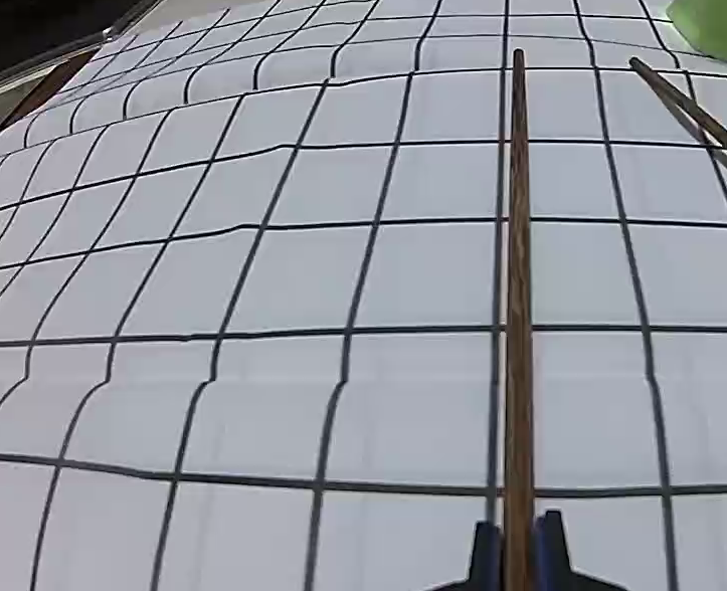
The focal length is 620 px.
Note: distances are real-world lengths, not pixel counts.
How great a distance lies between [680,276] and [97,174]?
0.823ft

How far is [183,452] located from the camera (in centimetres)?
15.4

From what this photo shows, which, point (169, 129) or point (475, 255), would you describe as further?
point (169, 129)

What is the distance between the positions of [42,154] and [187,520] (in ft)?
0.837

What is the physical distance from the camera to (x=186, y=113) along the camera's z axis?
28.9cm

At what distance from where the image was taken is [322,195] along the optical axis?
8.60 inches

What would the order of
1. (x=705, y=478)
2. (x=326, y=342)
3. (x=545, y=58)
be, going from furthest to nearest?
1. (x=545, y=58)
2. (x=326, y=342)
3. (x=705, y=478)

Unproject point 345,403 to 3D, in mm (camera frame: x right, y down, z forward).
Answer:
(-5, 27, 154)

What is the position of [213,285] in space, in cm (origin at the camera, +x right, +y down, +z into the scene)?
(-4.9, -0.4, 19.8)

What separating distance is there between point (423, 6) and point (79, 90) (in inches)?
9.09

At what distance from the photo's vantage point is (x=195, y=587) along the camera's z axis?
5.08 inches

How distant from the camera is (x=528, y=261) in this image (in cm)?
17.4

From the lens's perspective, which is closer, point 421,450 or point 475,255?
point 421,450

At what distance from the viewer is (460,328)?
16.4 cm

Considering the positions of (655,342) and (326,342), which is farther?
(326,342)

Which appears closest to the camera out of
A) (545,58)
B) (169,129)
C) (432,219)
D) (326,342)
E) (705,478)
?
(705,478)

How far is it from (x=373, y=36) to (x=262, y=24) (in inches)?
4.08

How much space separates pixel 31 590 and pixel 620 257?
0.630 ft

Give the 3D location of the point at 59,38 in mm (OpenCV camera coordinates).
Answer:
(-294, -244, 496)

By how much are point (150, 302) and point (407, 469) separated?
0.110 meters

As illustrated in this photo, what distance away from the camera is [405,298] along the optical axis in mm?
176

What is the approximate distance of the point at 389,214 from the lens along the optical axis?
204mm

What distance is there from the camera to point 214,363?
174 millimetres
